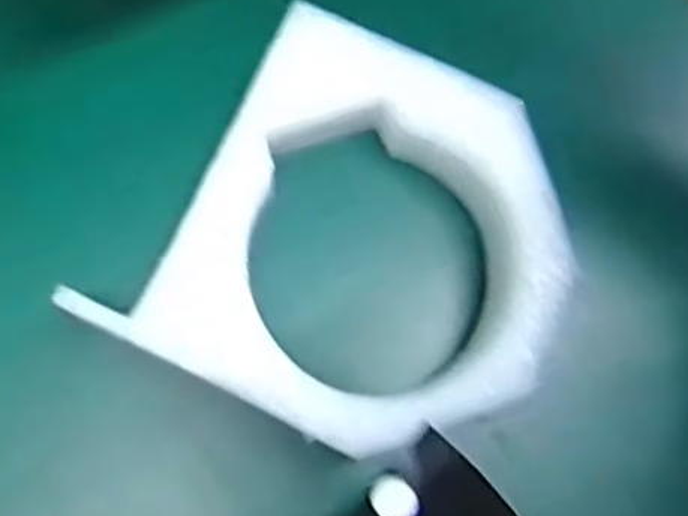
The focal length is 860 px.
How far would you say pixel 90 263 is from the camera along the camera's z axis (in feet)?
1.018

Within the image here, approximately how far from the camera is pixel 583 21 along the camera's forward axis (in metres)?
0.367

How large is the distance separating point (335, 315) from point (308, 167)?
53mm

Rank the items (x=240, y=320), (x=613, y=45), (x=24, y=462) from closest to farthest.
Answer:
(x=240, y=320), (x=24, y=462), (x=613, y=45)

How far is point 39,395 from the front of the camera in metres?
0.295

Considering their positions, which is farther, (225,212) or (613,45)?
(613,45)

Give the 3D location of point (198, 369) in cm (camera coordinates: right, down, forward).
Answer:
(-4.4, 3.3, 25.2)

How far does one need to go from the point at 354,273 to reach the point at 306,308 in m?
0.021

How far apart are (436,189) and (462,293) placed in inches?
1.48

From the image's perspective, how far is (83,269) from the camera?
309 mm

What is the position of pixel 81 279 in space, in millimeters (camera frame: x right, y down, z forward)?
(-97, 8, 309)

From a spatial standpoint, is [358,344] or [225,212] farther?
[358,344]

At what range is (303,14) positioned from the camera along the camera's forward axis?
0.899ft

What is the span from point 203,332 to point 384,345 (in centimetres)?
7.2

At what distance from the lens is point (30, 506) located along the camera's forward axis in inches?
11.14

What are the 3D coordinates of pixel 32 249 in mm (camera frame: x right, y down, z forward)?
(-113, -3, 301)

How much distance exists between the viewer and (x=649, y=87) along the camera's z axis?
0.363 metres

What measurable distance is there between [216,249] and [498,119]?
0.098 metres

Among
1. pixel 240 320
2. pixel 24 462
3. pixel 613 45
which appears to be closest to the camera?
pixel 240 320

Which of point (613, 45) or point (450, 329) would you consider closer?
point (450, 329)

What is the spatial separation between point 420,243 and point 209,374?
94mm

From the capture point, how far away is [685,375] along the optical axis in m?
0.389

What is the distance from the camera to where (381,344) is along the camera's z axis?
11.80 inches
